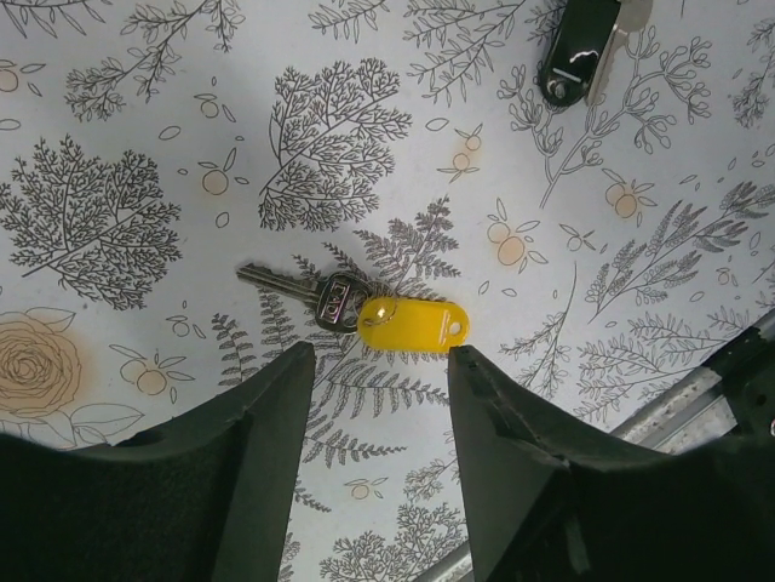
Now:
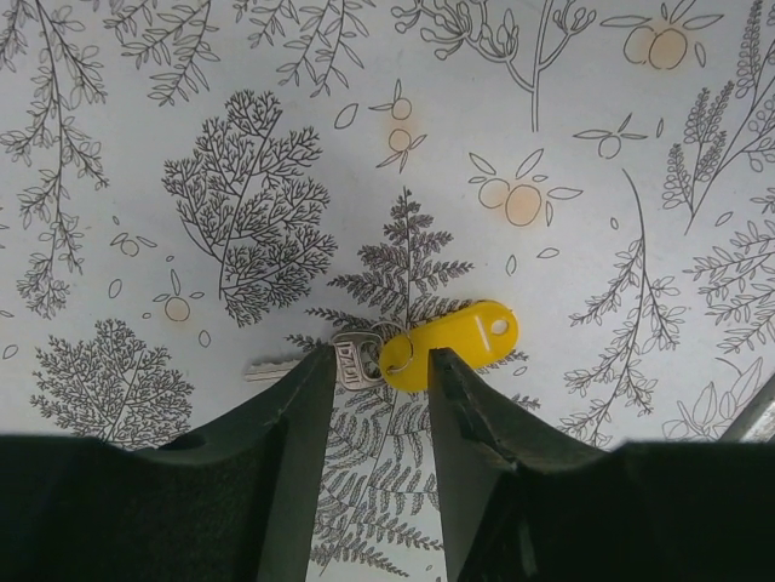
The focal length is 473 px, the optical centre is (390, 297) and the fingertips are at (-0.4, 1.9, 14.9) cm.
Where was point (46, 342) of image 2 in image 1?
[58, 139]
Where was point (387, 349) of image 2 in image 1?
[370, 305]
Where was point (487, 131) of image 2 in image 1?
[514, 191]
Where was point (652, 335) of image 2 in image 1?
[541, 383]
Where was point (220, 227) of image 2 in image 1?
[299, 140]
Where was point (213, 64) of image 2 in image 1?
[370, 30]
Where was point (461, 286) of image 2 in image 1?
[445, 285]
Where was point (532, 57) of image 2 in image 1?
[560, 163]
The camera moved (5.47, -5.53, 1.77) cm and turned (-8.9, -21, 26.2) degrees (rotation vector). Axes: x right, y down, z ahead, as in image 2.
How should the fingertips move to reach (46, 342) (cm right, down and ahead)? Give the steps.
In image 1: (58, 139)
Lens distortion: small
Without the rotation = (58, 139) rotated by (8.9, 21, -26.2) degrees = (217, 199)
Parallax in x = 217 − 46 = 171 px
Pixels from centre = 217 − 390 = -173 px
Depth = (focal length × move right − pixels from centre × move ahead) / parallax = (473 × 5.47 − (-173) × 1.77) / 171 = (2587.31 − (-306.21)) / 171 = 2893.52 / 171 = 16.9 cm
Right of the camera ≈ -12.5 cm
Down from the camera ≈ 1.6 cm
Offset = (right, down, depth) − fingertips = (-12.5, 1.6, 16.9) − (-0.4, 1.9, 14.9) = (-12.1, -0.3, 2.0) cm
Between the fingers? no
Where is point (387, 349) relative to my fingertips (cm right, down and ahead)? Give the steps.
In image 1: (370, 305)
Lens distortion: small
Without the rotation = (370, 305) rotated by (8.9, 21, -26.2) degrees = (532, 199)
Parallax in y = 199 − 349 = -150 px
Pixels from centre = 199 − 297 = -98 px
Depth = (focal length × move down − pixels from centre × move ahead) / parallax = (473 × (-5.53) − (-98) × 1.77) / (-150) = (-2615.69 − (-173.46)) / (-150) = -2442.23 / (-150) = 16.3 cm
Right of the camera = (x − centre x) × depth / focal length = (387 − 390) × 16.3 / 473 = -0.1 cm
Down from the camera = (y − centre y) × depth / focal length = (349 − 297) × 16.3 / 473 = 1.8 cm
Offset = (right, down, depth) − fingertips = (-0.1, 1.8, 16.3) − (-0.4, 1.9, 14.9) = (0.3, -0.1, 1.4) cm
Between the fingers? maybe
